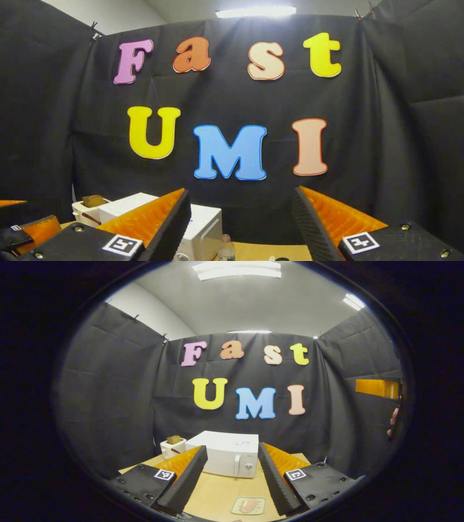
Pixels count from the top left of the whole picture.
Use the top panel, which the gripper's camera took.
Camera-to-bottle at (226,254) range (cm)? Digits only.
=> 58.1
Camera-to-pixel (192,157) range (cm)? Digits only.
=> 103.0
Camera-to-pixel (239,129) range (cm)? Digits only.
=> 99.8
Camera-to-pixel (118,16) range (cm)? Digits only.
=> 213.0
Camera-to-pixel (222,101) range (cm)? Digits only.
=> 102.8
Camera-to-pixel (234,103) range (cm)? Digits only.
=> 101.7
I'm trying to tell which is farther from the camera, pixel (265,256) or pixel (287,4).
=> pixel (287,4)
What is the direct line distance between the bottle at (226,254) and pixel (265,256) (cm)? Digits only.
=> 22.2
